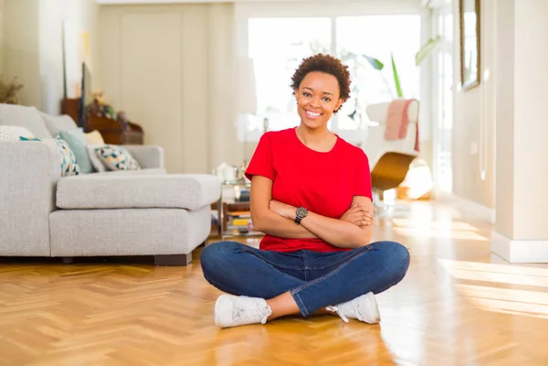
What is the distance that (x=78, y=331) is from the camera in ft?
6.70

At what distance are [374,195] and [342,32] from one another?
2616mm

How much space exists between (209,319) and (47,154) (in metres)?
1.61

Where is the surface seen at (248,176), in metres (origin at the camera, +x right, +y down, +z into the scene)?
(-0.09, -0.02, 2.25)

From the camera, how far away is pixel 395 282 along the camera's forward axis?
2.13m

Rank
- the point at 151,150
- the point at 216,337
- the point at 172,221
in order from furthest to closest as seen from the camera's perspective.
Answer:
the point at 151,150 → the point at 172,221 → the point at 216,337

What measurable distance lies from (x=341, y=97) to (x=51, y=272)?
1.77 meters

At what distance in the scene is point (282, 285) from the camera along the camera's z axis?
2070 millimetres

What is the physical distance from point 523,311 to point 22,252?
2410 mm

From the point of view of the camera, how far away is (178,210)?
3.34 m

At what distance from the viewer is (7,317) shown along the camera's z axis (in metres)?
2.26

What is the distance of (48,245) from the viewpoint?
11.0 feet

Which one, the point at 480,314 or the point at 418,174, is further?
the point at 418,174

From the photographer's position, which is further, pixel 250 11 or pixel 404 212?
pixel 250 11

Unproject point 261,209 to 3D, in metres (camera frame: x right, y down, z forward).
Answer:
(-0.04, 0.09, 2.18)

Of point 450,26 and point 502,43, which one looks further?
point 450,26

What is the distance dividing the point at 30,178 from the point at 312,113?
71.1 inches

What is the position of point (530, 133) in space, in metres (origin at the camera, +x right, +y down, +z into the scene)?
(1.31, -0.25, 3.34)

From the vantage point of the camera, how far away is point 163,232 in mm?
3320

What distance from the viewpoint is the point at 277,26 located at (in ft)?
27.7

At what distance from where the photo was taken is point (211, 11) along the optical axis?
8367mm

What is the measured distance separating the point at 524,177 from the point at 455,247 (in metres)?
0.74

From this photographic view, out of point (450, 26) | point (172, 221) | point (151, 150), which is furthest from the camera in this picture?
point (450, 26)
